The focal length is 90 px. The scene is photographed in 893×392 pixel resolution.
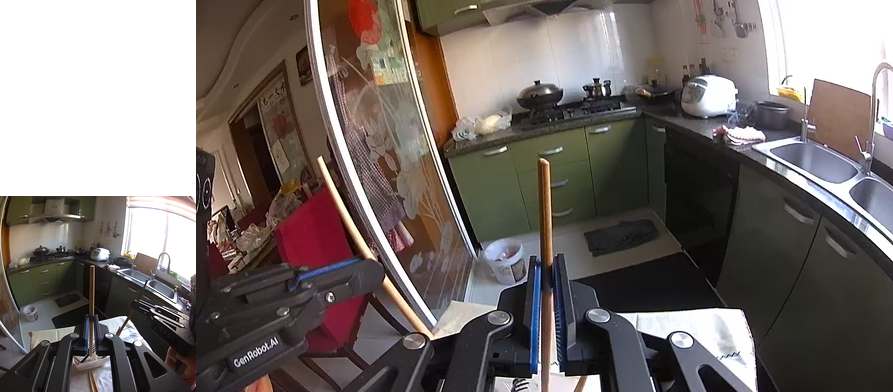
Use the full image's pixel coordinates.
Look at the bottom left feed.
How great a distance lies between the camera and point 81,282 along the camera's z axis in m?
1.703

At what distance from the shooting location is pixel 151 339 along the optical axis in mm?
878

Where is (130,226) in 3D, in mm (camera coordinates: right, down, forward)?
(597, -1192, 1263)

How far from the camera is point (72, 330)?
45.5 centimetres

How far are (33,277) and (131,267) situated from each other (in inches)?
60.85

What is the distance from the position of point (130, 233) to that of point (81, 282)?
4.288ft

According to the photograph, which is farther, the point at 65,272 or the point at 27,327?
the point at 65,272

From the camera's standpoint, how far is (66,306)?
1.628 meters

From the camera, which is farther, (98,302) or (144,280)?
(98,302)

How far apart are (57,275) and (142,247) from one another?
5.085ft

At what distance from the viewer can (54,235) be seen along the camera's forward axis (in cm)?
151.4

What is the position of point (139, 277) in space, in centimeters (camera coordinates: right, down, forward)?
(59.2, -23.4, 120.7)

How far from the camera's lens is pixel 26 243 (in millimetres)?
1191

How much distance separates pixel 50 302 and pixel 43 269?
26.40 inches

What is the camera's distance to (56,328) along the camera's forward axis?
3.911 ft

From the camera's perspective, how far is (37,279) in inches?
50.76

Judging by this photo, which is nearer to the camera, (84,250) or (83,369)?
(83,369)
